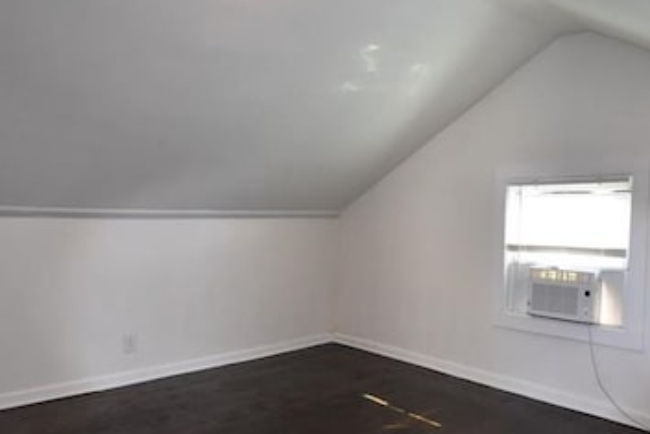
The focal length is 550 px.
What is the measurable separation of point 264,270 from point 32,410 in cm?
197

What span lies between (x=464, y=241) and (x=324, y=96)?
62.3 inches

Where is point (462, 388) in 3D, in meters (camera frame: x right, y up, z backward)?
(0.99, -1.23, -3.82)

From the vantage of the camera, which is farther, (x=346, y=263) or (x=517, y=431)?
(x=346, y=263)

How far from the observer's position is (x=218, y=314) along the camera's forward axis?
439cm

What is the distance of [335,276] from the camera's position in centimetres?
521

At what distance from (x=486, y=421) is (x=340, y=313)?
2.15 metres

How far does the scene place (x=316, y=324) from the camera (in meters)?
5.08

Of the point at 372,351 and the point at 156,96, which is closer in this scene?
the point at 156,96

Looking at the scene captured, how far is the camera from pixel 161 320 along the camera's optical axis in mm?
4079

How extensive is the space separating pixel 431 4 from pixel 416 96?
2.82 feet

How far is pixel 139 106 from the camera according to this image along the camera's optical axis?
9.66ft

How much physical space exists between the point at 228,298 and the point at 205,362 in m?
0.53

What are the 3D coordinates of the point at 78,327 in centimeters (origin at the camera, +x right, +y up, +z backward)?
(-163, -74, -371)

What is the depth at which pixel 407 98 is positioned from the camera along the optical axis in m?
3.66

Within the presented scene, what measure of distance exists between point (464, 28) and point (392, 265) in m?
2.15

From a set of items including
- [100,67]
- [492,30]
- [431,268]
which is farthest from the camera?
[431,268]

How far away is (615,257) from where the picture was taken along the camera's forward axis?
335cm

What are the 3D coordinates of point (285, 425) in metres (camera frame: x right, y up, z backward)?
(-0.23, -1.22, -3.17)

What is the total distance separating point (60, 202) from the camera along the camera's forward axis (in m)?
3.51

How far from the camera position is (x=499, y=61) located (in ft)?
11.9

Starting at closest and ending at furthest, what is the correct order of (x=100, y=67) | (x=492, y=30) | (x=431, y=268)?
(x=100, y=67)
(x=492, y=30)
(x=431, y=268)
